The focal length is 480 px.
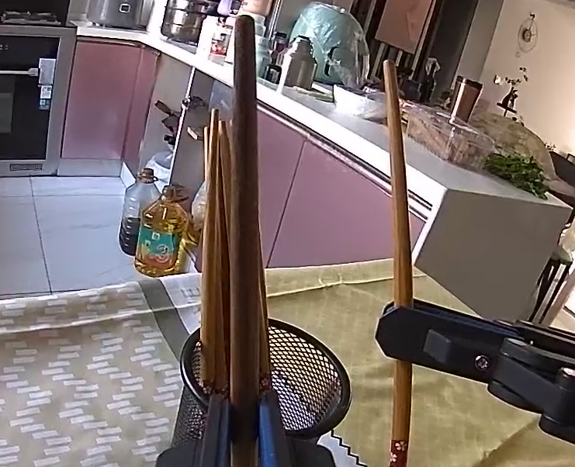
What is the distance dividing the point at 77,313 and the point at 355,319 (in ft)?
0.89

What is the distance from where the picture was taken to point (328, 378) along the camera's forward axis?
0.26m

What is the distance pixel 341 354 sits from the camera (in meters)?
0.42

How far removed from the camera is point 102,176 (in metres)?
2.40

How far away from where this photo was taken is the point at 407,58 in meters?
3.79

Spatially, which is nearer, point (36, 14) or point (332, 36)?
point (332, 36)

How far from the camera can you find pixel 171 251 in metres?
1.73

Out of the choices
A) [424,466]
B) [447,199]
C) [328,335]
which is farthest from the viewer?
[447,199]

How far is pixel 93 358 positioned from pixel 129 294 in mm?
74

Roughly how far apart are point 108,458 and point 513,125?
8.363ft

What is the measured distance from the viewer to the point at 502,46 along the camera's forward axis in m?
4.28

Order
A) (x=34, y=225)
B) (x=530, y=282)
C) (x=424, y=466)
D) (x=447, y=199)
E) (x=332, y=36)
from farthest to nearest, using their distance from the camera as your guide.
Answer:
(x=34, y=225)
(x=332, y=36)
(x=530, y=282)
(x=447, y=199)
(x=424, y=466)

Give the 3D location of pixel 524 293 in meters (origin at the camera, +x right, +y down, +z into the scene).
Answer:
(0.648, 0.147, 1.184)

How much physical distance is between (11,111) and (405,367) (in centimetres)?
236.0

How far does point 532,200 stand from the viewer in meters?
0.99

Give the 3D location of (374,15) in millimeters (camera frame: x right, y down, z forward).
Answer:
(706, -1715, 3448)

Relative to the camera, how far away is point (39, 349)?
0.31m

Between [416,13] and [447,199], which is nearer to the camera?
[447,199]

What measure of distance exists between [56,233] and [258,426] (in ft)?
6.35

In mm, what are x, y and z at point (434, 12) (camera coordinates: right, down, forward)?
(1376, -2039, 3919)

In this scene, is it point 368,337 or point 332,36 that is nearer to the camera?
point 368,337

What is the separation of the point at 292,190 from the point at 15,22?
66.43 inches

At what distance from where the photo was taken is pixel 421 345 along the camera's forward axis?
0.530ft
